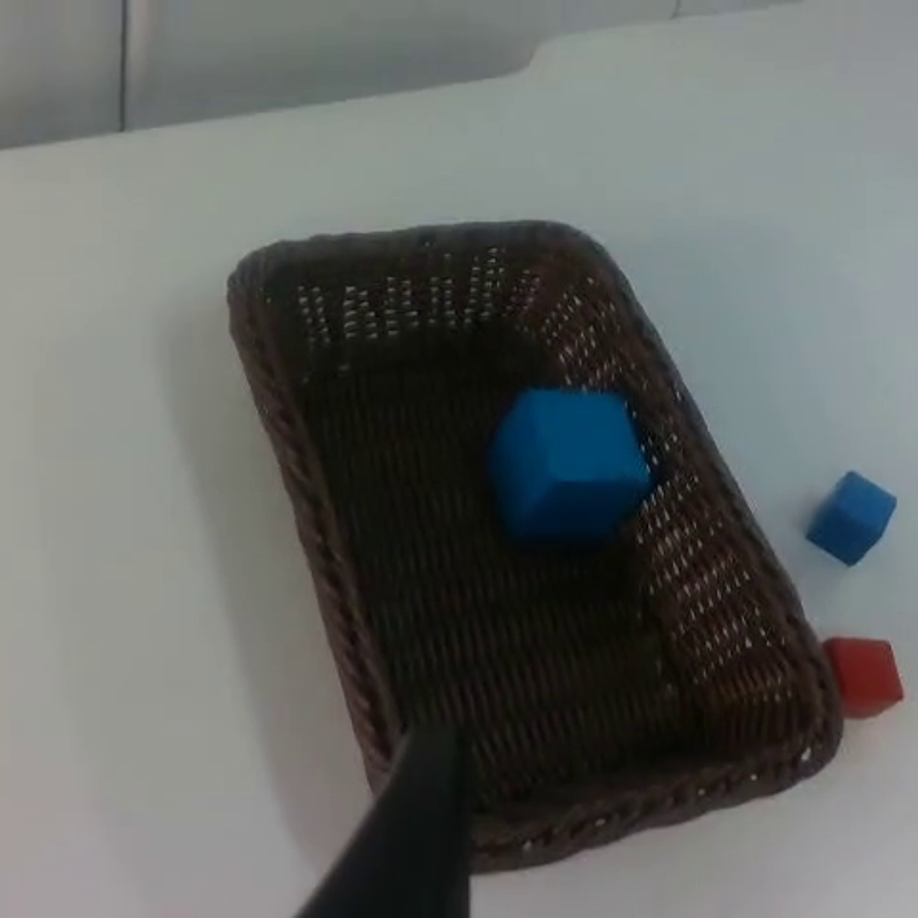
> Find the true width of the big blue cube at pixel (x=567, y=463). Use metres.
Around 0.074 metres across.
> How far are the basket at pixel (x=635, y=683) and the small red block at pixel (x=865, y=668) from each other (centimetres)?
approx 10.6 centimetres
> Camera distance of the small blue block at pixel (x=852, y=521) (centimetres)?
Its depth is about 57.5 centimetres.
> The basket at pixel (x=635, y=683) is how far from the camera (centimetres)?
Around 51.0 centimetres.
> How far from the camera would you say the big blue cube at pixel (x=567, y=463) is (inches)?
19.6 inches or so.
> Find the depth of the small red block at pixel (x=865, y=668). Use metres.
It's about 0.527 metres away.
